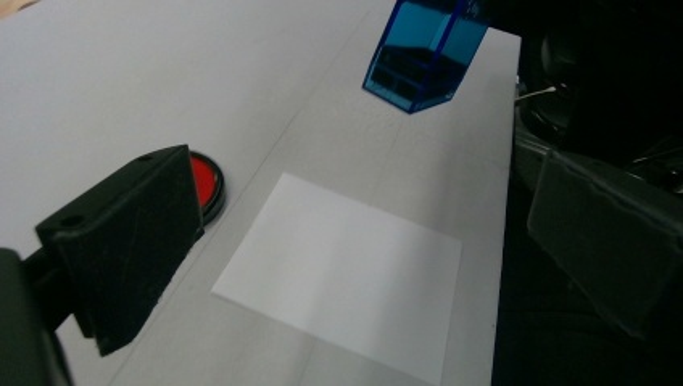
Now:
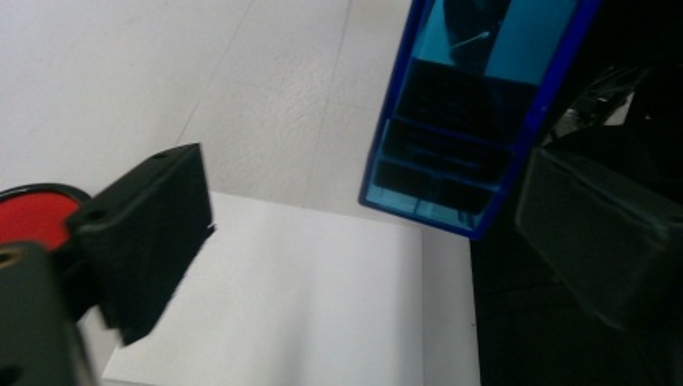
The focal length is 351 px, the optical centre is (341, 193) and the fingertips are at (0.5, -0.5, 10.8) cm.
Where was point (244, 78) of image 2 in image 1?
[336, 97]
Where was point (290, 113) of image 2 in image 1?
[369, 131]
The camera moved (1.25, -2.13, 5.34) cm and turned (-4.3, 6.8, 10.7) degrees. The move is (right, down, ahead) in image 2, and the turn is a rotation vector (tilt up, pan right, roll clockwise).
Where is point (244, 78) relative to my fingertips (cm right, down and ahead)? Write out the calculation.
Same point in image 1: (336, 97)
Lens distortion: small
With the camera's turn undone = (336, 97) rotated by (4.3, -6.8, -10.7) degrees = (273, 73)
Disparity in x = 273 − 244 = 29 px
Pixels from centre = 273 − 341 = -68 px
Depth = (focal length × move right − pixels from centre × move ahead) ÷ disparity = (351 × 1.25 − (-68) × 5.34) ÷ 29 = (438.75 − (-363.12)) ÷ 29 = 801.87 ÷ 29 = 27.7 cm
Right of the camera ≈ -7.8 cm
Down from the camera ≈ -9.2 cm
From the fingertips = (right, down, depth) − fingertips = (-7.8, -9.2, 27.7) − (0.5, -0.5, 10.8) = (-8.3, -8.7, 16.9) cm
If I closed now, would that point be between the fingertips? no
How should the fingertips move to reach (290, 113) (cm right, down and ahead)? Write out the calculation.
Same point in image 1: (369, 131)
Lens distortion: small
With the camera's turn undone = (369, 131) rotated by (4.3, -6.8, -10.7) degrees = (313, 103)
Disparity in x = 313 − 290 = 23 px
Pixels from centre = 313 − 341 = -28 px
Depth = (focal length × move right − pixels from centre × move ahead) ÷ disparity = (351 × 1.25 − (-28) × 5.34) ÷ 23 = (438.75 − (-149.52)) ÷ 23 = 588.27 ÷ 23 = 25.6 cm
Right of the camera = (x − centre x) × depth ÷ focal length = (290 − 341) × 25.6 ÷ 351 = -3.7 cm
Down from the camera = (y − centre y) × depth ÷ focal length = (113 − 193) × 25.6 ÷ 351 = -5.8 cm
From the fingertips = (right, down, depth) − fingertips = (-3.7, -5.8, 25.6) − (0.5, -0.5, 10.8) = (-4.2, -5.3, 14.8) cm
If I closed now, would that point be between the fingertips? no
